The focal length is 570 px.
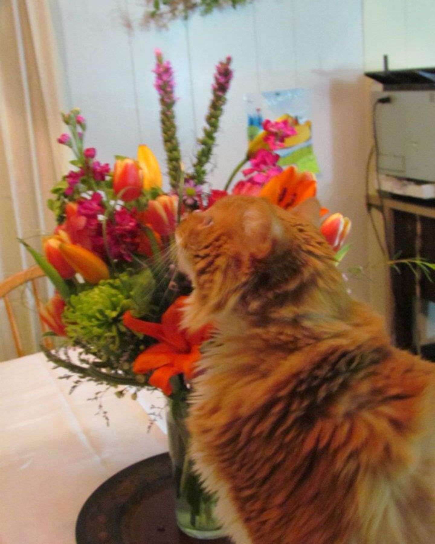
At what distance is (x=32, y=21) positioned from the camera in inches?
70.3

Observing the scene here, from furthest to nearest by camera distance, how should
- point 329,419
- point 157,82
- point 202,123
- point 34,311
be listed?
point 202,123 > point 34,311 > point 157,82 > point 329,419

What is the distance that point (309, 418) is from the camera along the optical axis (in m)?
0.58

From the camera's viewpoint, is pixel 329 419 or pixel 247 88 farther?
pixel 247 88

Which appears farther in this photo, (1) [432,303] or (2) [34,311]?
(1) [432,303]

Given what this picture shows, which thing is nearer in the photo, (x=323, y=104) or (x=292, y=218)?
(x=292, y=218)

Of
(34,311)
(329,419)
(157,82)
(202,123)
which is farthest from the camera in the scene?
(202,123)

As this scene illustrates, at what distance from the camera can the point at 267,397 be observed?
0.59 m

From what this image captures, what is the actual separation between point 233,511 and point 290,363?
18 cm

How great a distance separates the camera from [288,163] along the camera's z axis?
2463mm

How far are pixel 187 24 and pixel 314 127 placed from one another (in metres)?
0.71

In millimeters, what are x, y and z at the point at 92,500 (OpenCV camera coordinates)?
(-205, 376, 938)

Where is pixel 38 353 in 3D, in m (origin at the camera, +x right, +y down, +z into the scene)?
(-0.49, 0.23, 1.58)

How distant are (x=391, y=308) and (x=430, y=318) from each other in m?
0.18

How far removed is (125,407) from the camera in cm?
126

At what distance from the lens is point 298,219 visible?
672 millimetres

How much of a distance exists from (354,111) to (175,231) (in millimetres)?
2047

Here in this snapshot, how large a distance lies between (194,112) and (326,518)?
192cm

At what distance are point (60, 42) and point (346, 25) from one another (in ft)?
3.98

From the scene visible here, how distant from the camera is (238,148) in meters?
2.36

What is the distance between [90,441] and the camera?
114cm

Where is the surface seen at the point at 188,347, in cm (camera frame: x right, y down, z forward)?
(-4, 10, 73)

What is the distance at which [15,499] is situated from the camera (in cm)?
98
